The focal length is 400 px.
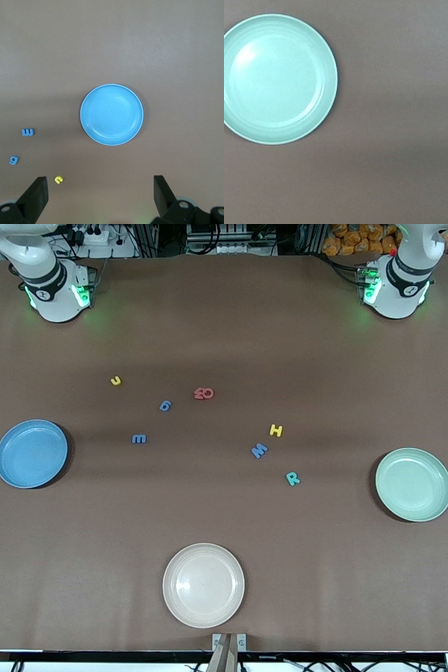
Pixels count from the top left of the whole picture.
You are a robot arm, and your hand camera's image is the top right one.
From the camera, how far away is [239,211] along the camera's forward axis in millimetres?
640

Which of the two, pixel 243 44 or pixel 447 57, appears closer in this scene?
pixel 243 44

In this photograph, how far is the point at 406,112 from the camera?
0.660 metres

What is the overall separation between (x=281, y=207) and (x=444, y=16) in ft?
1.314

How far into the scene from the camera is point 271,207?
2.122 feet

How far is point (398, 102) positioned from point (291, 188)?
0.223 m

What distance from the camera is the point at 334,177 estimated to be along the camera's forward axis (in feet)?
2.152

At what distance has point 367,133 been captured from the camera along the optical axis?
0.655m

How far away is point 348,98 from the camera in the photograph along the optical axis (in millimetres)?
642

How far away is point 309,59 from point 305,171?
18.2cm

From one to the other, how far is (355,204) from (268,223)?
0.149 metres

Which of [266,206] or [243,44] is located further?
[266,206]

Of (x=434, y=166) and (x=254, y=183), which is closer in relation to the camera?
(x=254, y=183)

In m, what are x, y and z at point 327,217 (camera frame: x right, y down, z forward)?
(-0.016, 0.175, 0.663)

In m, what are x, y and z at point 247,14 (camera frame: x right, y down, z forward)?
(-0.137, -0.151, 0.600)

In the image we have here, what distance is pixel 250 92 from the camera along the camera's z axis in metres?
0.613

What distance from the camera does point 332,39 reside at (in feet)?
2.051
